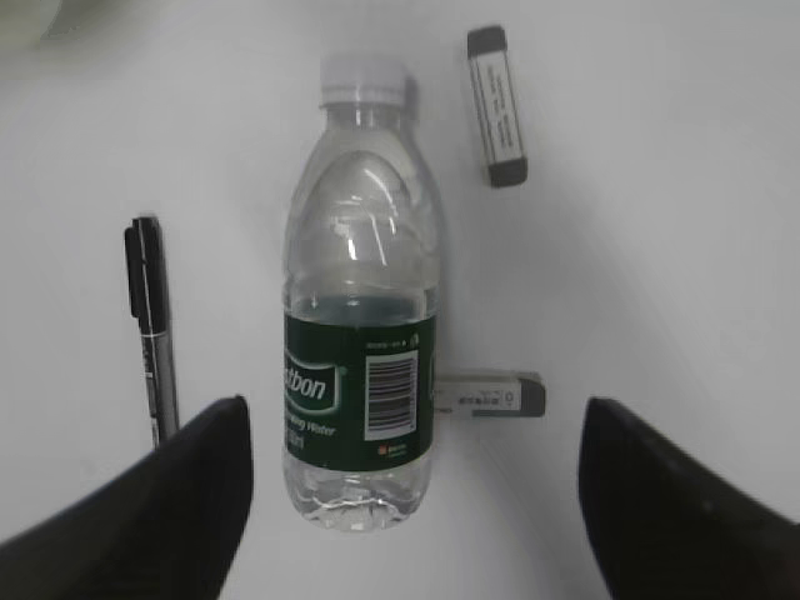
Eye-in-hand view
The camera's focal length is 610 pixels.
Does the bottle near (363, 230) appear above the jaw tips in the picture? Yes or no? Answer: Yes.
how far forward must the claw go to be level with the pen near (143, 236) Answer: 14.3 cm.
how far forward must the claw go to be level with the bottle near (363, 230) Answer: 10.7 cm.
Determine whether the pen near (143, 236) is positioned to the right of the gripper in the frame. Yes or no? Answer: No.
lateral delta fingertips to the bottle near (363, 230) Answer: Left by 1.6 cm.
